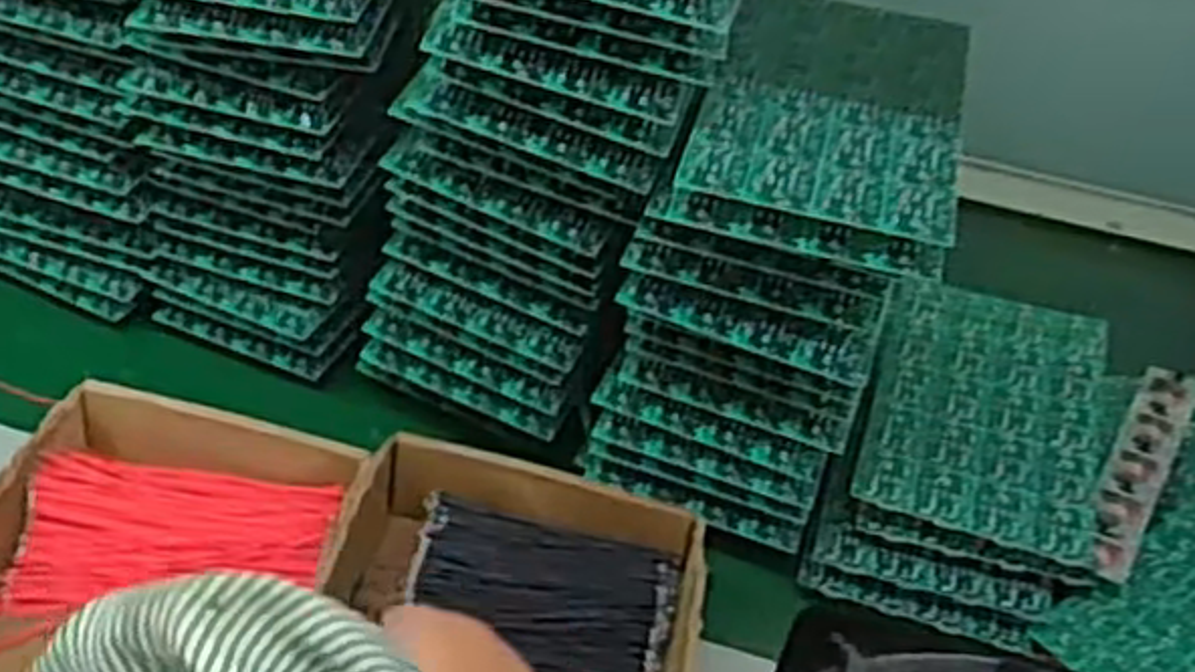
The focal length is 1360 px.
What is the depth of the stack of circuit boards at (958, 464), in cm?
66.5
